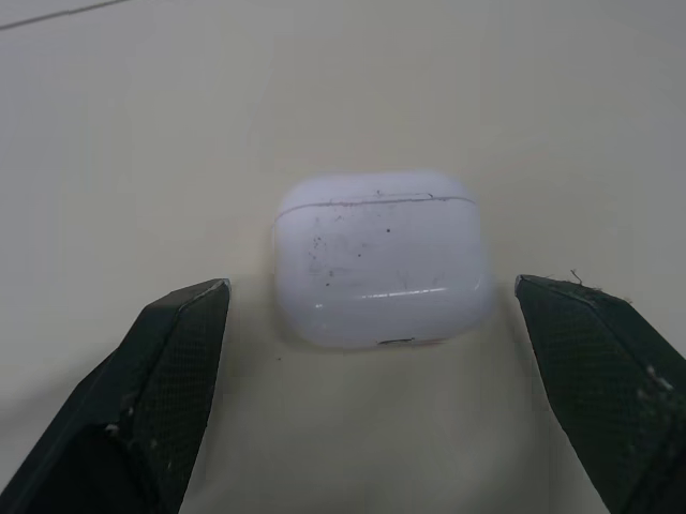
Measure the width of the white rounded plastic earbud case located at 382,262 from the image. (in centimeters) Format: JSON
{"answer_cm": 5}
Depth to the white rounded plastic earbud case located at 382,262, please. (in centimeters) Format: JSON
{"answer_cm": 9}
